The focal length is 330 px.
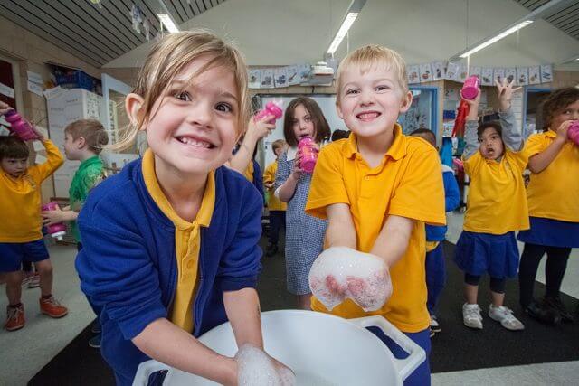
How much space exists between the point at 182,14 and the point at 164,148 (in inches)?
197

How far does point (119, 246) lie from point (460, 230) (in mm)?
4058

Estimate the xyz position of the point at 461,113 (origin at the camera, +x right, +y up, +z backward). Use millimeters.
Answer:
(1001, 462, -1931)

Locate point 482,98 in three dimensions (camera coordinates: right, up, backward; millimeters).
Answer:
(3292, 1604, -5668)

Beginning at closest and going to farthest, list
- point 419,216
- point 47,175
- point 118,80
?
point 419,216 → point 47,175 → point 118,80

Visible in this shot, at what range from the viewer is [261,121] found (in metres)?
1.27

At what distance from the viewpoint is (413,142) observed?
82cm

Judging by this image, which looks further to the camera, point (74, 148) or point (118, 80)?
point (118, 80)

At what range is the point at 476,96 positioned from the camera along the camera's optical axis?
4.99ft

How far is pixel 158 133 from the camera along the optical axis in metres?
0.55

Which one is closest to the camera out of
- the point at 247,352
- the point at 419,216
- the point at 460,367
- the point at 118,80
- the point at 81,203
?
the point at 247,352

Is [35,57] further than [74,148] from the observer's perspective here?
Yes

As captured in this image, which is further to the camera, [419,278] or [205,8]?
[205,8]

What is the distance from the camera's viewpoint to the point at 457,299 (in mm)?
2119

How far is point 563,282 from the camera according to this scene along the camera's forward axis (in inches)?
90.8

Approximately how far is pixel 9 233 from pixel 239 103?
192 cm

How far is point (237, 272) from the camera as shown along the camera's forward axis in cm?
71

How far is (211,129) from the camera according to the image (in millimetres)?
557

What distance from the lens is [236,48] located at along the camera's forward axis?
64 cm

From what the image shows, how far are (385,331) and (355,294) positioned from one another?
145mm

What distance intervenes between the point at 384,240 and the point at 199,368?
0.43m

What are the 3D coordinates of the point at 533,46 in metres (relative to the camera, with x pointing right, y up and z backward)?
(4.05, 2.44, -5.53)

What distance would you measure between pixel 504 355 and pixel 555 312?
19.8 inches
